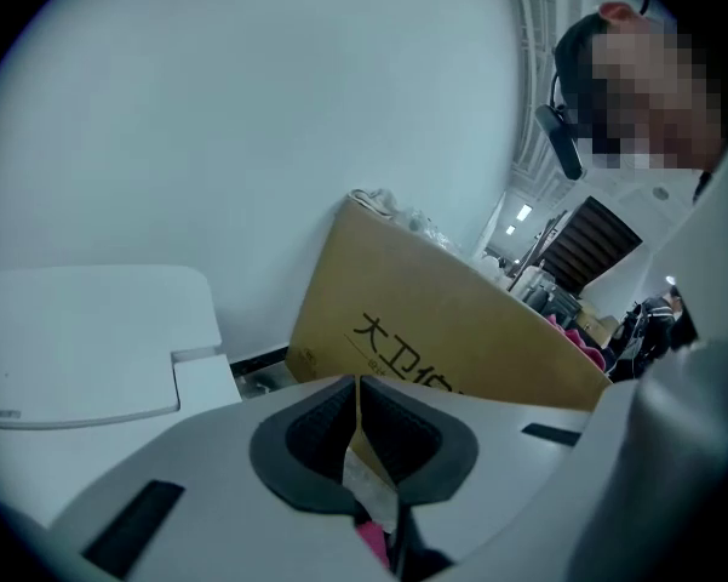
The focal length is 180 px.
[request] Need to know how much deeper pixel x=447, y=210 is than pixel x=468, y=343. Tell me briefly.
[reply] The extra depth of pixel x=447, y=210 over pixel x=468, y=343 is 29.7 inches.
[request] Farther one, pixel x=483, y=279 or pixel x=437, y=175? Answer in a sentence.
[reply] Between pixel x=483, y=279 and pixel x=437, y=175, the one lying at greater depth is pixel x=437, y=175.
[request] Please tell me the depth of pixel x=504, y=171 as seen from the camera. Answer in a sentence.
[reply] From where the picture was taken, pixel x=504, y=171 is about 73.2 inches away.
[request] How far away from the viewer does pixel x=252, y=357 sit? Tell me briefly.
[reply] The image puts pixel x=252, y=357 at a depth of 21.9 inches.
